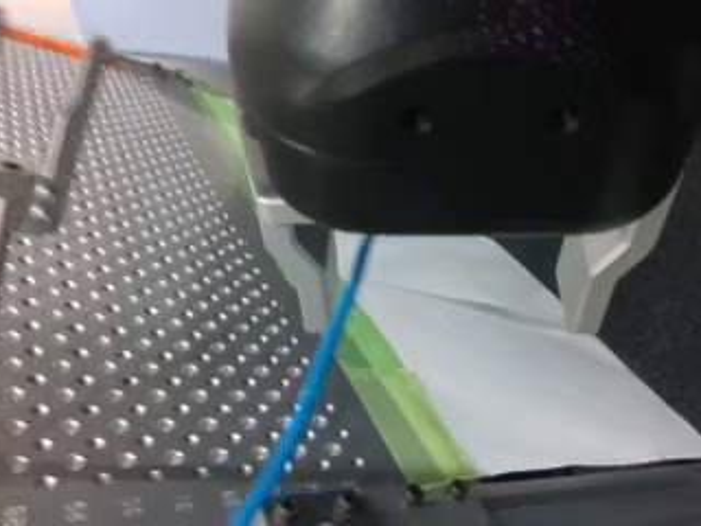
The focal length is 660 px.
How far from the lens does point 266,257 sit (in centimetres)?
49.4

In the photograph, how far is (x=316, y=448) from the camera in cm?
33.1

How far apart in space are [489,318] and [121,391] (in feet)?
1.12

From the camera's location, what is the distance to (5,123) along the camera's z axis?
52.4cm

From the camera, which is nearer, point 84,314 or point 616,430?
point 84,314

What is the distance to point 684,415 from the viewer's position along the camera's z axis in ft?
1.81

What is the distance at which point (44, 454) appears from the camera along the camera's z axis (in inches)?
10.64

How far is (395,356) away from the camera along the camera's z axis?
43.9 centimetres

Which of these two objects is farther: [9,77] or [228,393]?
[9,77]

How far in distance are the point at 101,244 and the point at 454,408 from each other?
241mm

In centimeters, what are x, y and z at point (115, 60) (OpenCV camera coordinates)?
(-26.4, -22.8, 78.5)

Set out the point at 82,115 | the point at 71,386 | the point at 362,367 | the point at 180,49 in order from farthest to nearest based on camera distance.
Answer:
1. the point at 180,49
2. the point at 362,367
3. the point at 71,386
4. the point at 82,115

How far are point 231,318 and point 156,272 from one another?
0.06m

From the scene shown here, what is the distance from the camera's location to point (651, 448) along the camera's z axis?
47.4 cm

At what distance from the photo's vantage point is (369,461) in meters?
0.34

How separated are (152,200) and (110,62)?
0.34m

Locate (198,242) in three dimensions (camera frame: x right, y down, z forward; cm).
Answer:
(-10.6, -1.4, 47.5)
